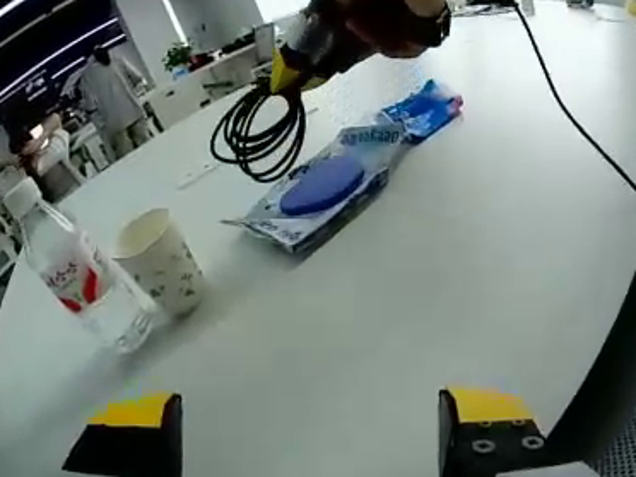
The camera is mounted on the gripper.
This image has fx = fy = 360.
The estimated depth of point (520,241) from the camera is 243mm.
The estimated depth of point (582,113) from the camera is 347mm.
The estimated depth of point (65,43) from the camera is 4130mm.
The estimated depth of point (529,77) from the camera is 479mm.
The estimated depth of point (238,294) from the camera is 306mm.
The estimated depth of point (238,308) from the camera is 293mm.
